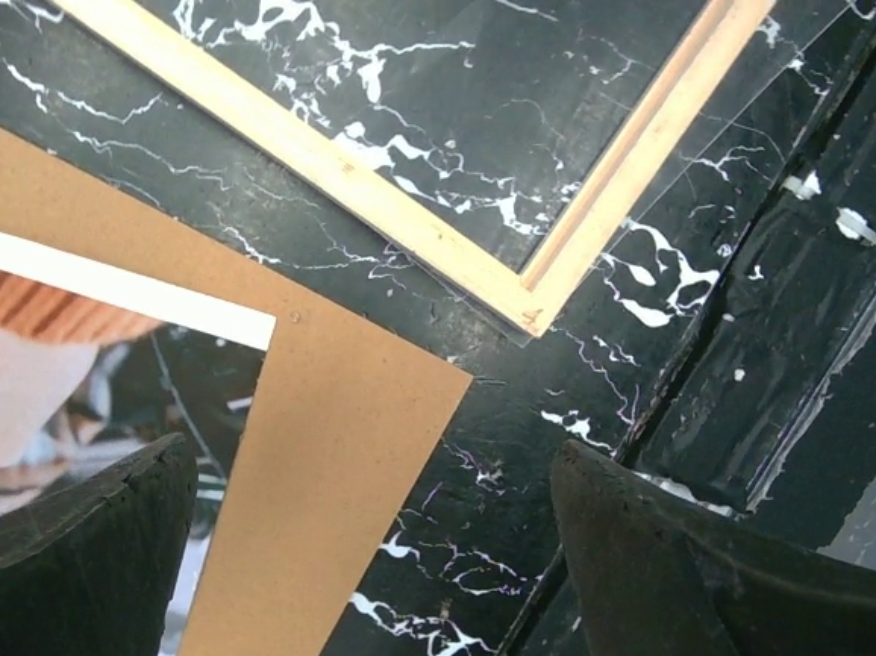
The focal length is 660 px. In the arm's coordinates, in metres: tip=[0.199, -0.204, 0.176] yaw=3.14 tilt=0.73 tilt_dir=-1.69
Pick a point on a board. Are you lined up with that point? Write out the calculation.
Board: at (350, 394)
Going straight down, the gripper lands at: (343, 358)
Offset right in the picture: about 0.003 m
Offset up in the picture: about -0.017 m
Picture right, in the arm's axes = (cos(yaw), sin(yaw)) = (cos(3.14), sin(3.14)) = (-1.000, 0.002)
Picture up, in the arm's axes = (-sin(yaw), cos(yaw)) = (-0.002, -1.000)
Move = offset right * picture right + offset up * picture up = 0.003 * (-1.000, 0.002) + (-0.017) * (-0.002, -1.000) = (-0.003, 0.017) m
Goal = tip + move = (0.199, -0.204) + (-0.003, 0.017) = (0.196, -0.187) m
Length of the move = sqrt((-0.003)^2 + 0.017^2) = 0.017 m
Lined up (within 0.02 m)? 0.017 < 0.02, so yes
